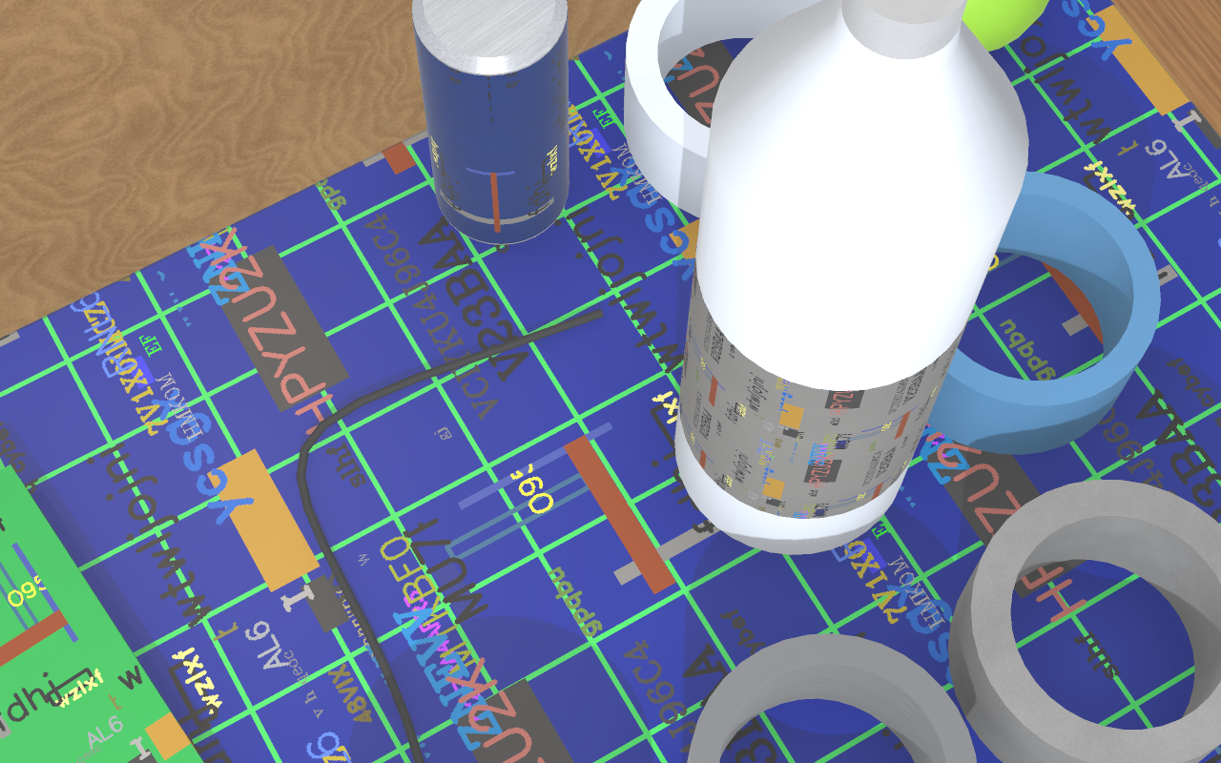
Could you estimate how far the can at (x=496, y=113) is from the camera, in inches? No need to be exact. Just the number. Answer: 29
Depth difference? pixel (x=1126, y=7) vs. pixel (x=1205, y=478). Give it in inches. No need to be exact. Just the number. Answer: 41
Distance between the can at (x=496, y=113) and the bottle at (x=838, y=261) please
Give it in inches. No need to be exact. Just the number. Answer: 8
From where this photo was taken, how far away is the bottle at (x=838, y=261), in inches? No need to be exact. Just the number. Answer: 22
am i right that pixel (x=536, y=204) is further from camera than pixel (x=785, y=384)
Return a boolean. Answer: true
